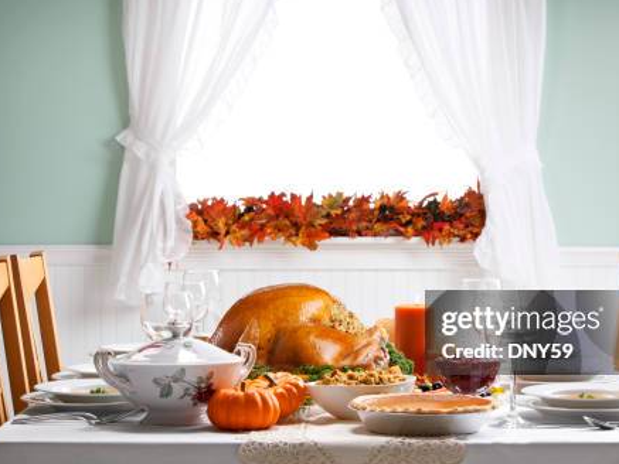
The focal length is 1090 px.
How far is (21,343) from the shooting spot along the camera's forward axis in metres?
2.74

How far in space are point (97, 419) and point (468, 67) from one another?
2386 mm

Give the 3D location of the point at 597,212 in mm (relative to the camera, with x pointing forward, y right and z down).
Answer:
(3926, 1041, -69)

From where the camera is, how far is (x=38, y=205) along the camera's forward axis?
3.90 metres

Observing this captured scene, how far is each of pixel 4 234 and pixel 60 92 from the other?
54cm

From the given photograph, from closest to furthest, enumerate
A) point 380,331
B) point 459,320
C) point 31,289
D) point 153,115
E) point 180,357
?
1. point 180,357
2. point 380,331
3. point 459,320
4. point 31,289
5. point 153,115

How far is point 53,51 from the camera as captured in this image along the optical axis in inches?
153

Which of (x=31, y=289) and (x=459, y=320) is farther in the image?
(x=31, y=289)

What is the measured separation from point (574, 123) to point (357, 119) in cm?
78

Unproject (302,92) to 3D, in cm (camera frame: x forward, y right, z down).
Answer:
(402, -3, -51)

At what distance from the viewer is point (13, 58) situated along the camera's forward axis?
153 inches

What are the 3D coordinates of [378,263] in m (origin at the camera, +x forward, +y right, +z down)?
(3.87, 0.25, 0.11)

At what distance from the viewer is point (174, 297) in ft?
5.90

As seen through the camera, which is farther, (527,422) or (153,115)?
(153,115)

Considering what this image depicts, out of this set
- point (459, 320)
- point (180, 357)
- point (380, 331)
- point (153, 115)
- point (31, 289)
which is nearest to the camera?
point (180, 357)

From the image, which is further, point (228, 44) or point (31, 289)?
point (228, 44)

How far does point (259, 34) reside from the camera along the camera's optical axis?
3833 millimetres

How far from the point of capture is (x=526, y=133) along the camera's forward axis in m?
3.79

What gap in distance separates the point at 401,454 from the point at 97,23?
2.71 meters

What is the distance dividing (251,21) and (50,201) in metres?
0.95

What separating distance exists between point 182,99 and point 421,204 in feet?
3.00

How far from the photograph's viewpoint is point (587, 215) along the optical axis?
3.92 metres

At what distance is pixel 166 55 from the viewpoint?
377cm
